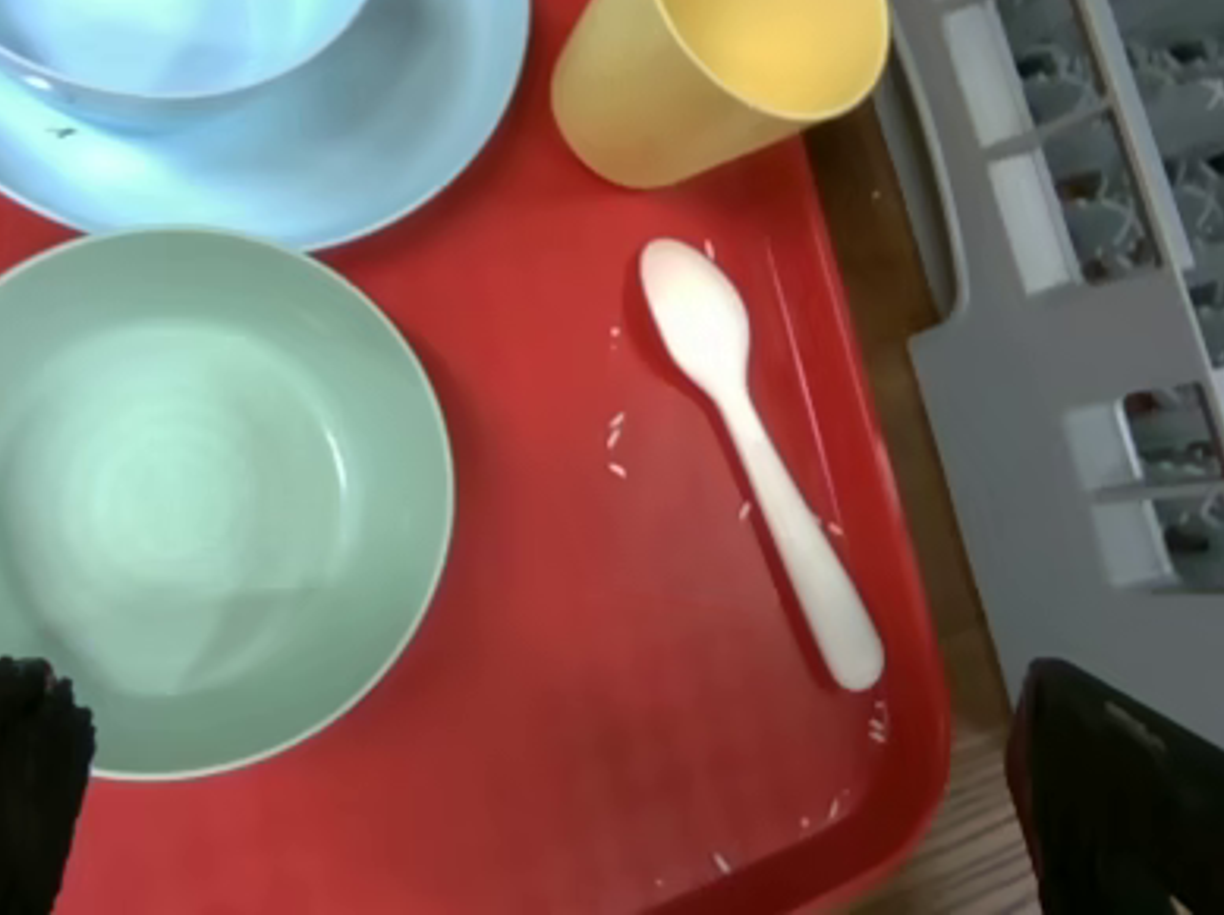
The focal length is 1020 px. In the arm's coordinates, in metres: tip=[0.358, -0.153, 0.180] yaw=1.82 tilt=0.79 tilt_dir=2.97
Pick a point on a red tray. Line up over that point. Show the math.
Red tray: at (605, 756)
Where the gripper would land: (272, 646)
Error right in the image ≈ 0.098 m
Error up in the image ≈ -0.031 m
Image right, in the arm's axes = (cos(yaw), sin(yaw)) = (cos(1.82), sin(1.82)) = (-0.247, 0.969)
Image up, in the arm's axes = (-sin(yaw), cos(yaw)) = (-0.969, -0.247)
Move = error right × image right + error up × image up = 0.098 × (-0.247, 0.969) + (-0.031) × (-0.969, -0.247) = (0.006, 0.103) m
Target = tip + move = (0.358, -0.153) + (0.006, 0.103) = (0.364, -0.050) m
Distance to move = √(0.006² + 0.103²) = 0.103 m
Lined up before moving (within 0.02 m)? 0.103 ≥ 0.02, so no
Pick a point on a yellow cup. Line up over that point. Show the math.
Yellow cup: at (684, 99)
Where the gripper would land: (272, 646)
Error right in the image ≈ 0.088 m
Error up in the image ≈ 0.140 m
Image right, in the arm's axes = (cos(yaw), sin(yaw)) = (cos(1.82), sin(1.82)) = (-0.247, 0.969)
Image up, in the arm's axes = (-sin(yaw), cos(yaw)) = (-0.969, -0.247)
Move = error right × image right + error up × image up = 0.088 × (-0.247, 0.969) + 0.140 × (-0.969, -0.247) = (-0.157, 0.051) m
Target = tip + move = (0.358, -0.153) + (-0.157, 0.051) = (0.201, -0.102) m
Distance to move = √((-0.157)² + 0.051²) = 0.165 m
Lined up before moving (within 0.02 m)? 0.165 ≥ 0.02, so no
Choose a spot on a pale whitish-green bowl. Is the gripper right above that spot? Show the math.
Pale whitish-green bowl: at (165, 495)
Where the gripper would land: (272, 646)
Error right in the image ≈ -0.028 m
Error up in the image ≈ 0.037 m
Image right, in the arm's axes = (cos(yaw), sin(yaw)) = (cos(1.82), sin(1.82)) = (-0.247, 0.969)
Image up, in the arm's axes = (-sin(yaw), cos(yaw)) = (-0.969, -0.247)
Move = error right × image right + error up × image up = -0.028 × (-0.247, 0.969) + 0.037 × (-0.969, -0.247) = (-0.029, -0.036) m
Target = tip + move = (0.358, -0.153) + (-0.029, -0.036) = (0.329, -0.189) m
Distance to move = √((-0.029)² + (-0.036)²) = 0.046 m
Lined up (within 0.02 m)? 0.046 ≥ 0.02, so no
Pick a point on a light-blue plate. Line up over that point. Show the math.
Light-blue plate: at (328, 155)
Where the gripper would land: (272, 646)
Error right in the image ≈ 0.008 m
Error up in the image ≈ 0.135 m
Image right, in the arm's axes = (cos(yaw), sin(yaw)) = (cos(1.82), sin(1.82)) = (-0.247, 0.969)
Image up, in the arm's axes = (-sin(yaw), cos(yaw)) = (-0.969, -0.247)
Move = error right × image right + error up × image up = 0.008 × (-0.247, 0.969) + 0.135 × (-0.969, -0.247) = (-0.133, -0.026) m
Target = tip + move = (0.358, -0.153) + (-0.133, -0.026) = (0.225, -0.179) m
Distance to move = √((-0.133)² + (-0.026)²) = 0.136 m
Lined up before moving (within 0.02 m)? 0.136 ≥ 0.02, so no
